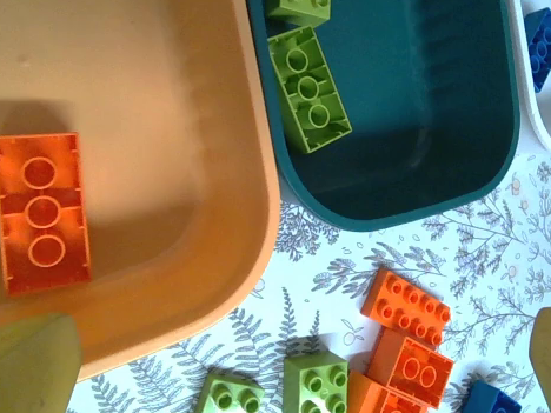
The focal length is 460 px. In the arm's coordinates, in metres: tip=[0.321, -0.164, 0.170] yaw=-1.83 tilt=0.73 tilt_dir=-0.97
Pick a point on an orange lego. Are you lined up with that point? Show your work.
Orange lego: pixel (40, 214)
Where the gripper would land if it went straight down: (148, 256)
Gap right in the image ≈ -0.047 m
Gap up in the image ≈ 0.022 m
Image right, in the arm's axes = (cos(yaw), sin(yaw)) = (cos(-1.83), sin(-1.83)) = (-0.256, -0.967)
Image up, in the arm's axes = (-sin(yaw), cos(yaw)) = (0.967, -0.256)
Move = gap right · image right + gap up · image up = -0.047 · (-0.256, -0.967) + 0.022 · (0.967, -0.256) = (0.033, 0.040) m
Goal = tip + move = (0.321, -0.164) + (0.033, 0.040) = (0.354, -0.124) m
Length of the move = √(0.033² + 0.040²) = 0.052 m
Lined up (within 0.02 m)? 0.052 ≥ 0.02, so no
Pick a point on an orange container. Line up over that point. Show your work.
Orange container: pixel (234, 117)
Where the gripper would land if it went straight down: (148, 256)
Gap right in the image ≈ 0.026 m
Gap up in the image ≈ 0.064 m
Image right, in the arm's axes = (cos(yaw), sin(yaw)) = (cos(-1.83), sin(-1.83)) = (-0.256, -0.967)
Image up, in the arm's axes = (-sin(yaw), cos(yaw)) = (0.967, -0.256)
Move = gap right · image right + gap up · image up = 0.026 · (-0.256, -0.967) + 0.064 · (0.967, -0.256) = (0.055, -0.042) m
Goal = tip + move = (0.321, -0.164) + (0.055, -0.042) = (0.376, -0.206) m
Length of the move = √(0.055² + (-0.042)²) = 0.069 m
Lined up already (within 0.02 m)? 0.069 ≥ 0.02, so no
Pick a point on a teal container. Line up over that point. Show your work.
Teal container: pixel (435, 55)
Where the gripper would land if it went straight down: (148, 256)
Gap right in the image ≈ 0.182 m
Gap up in the image ≈ 0.123 m
Image right, in the arm's axes = (cos(yaw), sin(yaw)) = (cos(-1.83), sin(-1.83)) = (-0.256, -0.967)
Image up, in the arm's axes = (-sin(yaw), cos(yaw)) = (0.967, -0.256)
Move = gap right · image right + gap up · image up = 0.182 · (-0.256, -0.967) + 0.123 · (0.967, -0.256) = (0.072, -0.207) m
Goal = tip + move = (0.321, -0.164) + (0.072, -0.207) = (0.393, -0.371) m
Length of the move = √(0.072² + (-0.207)²) = 0.219 m
Lined up already (within 0.02 m)? 0.219 ≥ 0.02, so no
